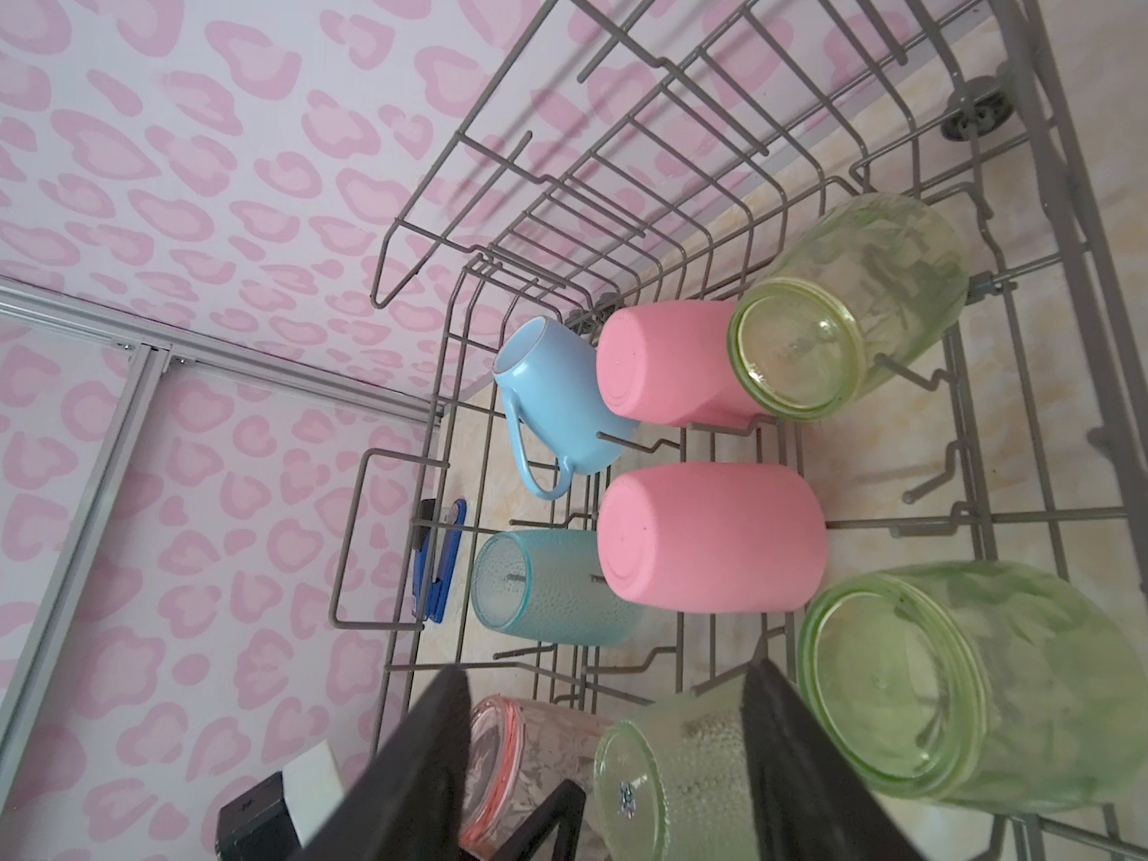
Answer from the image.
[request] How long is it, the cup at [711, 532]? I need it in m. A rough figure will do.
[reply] About 0.12 meters.
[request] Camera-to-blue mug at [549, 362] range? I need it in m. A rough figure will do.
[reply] Roughly 0.38 meters from the viewpoint.
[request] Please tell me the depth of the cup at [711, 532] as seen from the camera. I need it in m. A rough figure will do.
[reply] It's about 0.25 meters away.
